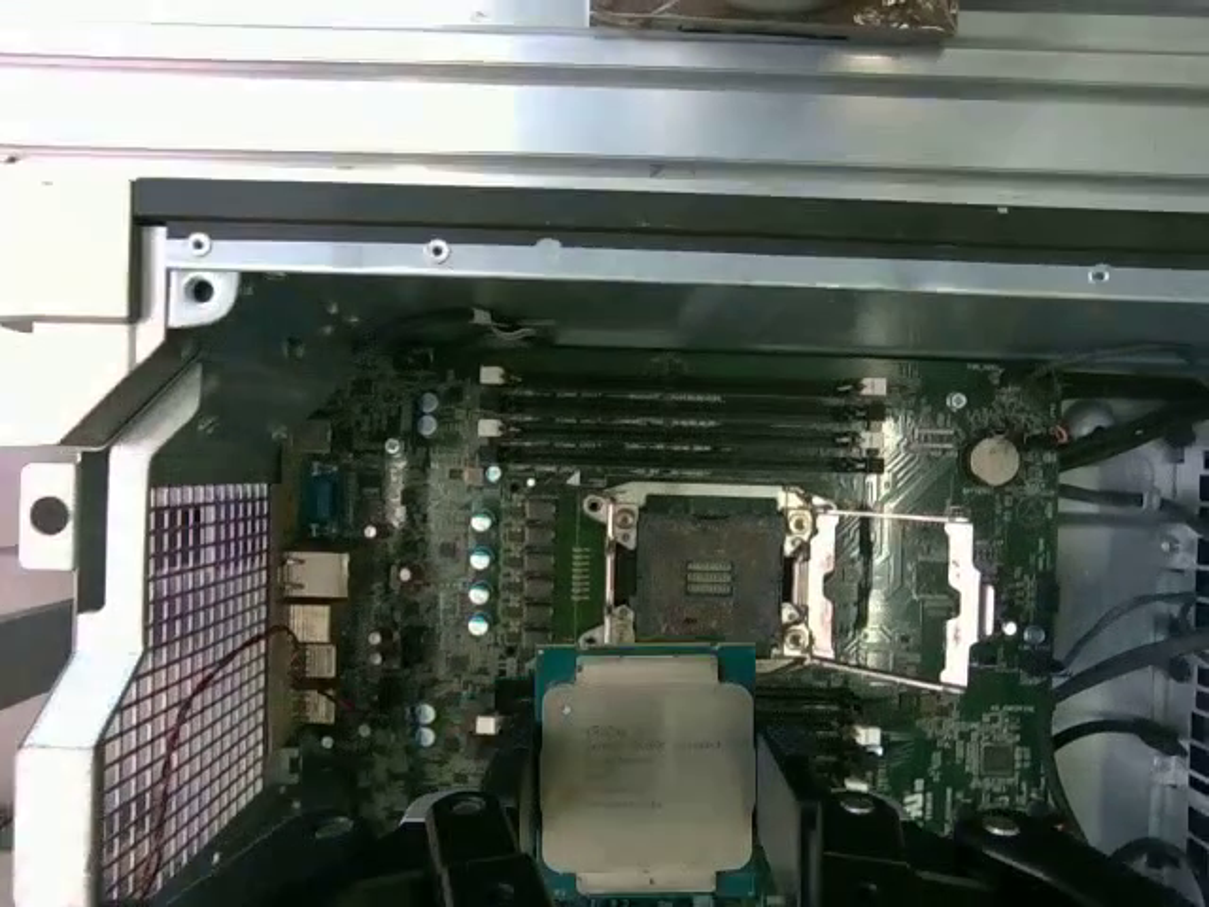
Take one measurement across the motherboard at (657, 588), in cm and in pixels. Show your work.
Physical size ≈ 30.3 cm
Endpoints: (283, 587), (1052, 590)
Apparent size = sqrt((1052 - 283)^2 + (590 - 587)^2) = 769 px
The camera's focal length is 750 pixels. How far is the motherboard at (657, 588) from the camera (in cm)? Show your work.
Distance from the camera = focal length * physical size / apparent size = 750 * 30.3 / 769 = 29.6 cm
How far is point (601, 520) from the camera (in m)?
0.304
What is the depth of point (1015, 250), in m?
0.155
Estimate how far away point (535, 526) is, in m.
0.303
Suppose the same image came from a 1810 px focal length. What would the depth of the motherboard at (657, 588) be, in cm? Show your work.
Distance from the camera = focal length * physical size / apparent size = 1810 * 30.3 / 769 = 71.3 cm
